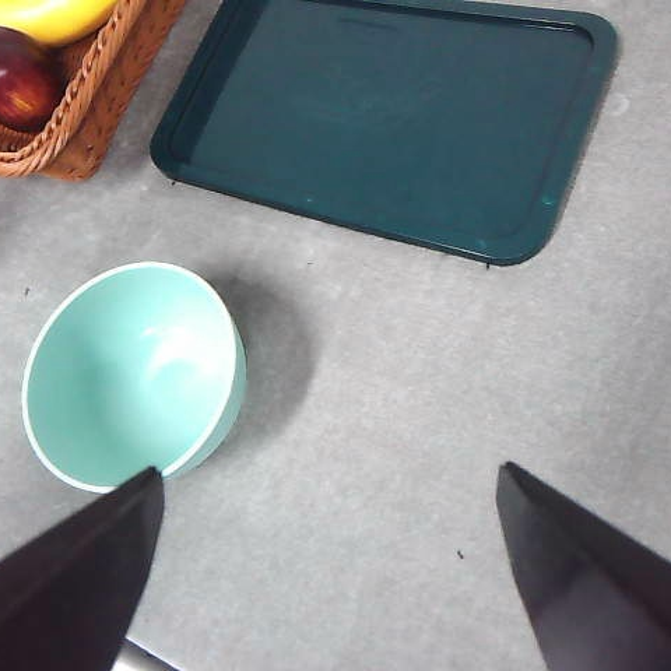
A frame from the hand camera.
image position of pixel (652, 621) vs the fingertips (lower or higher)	lower
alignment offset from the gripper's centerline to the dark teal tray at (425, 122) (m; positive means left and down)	(-0.058, -0.053)
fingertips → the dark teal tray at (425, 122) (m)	0.307
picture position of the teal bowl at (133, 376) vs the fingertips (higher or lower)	higher
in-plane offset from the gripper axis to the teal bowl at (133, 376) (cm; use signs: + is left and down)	(11.8, 8.9)
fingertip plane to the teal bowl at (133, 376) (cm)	23.9
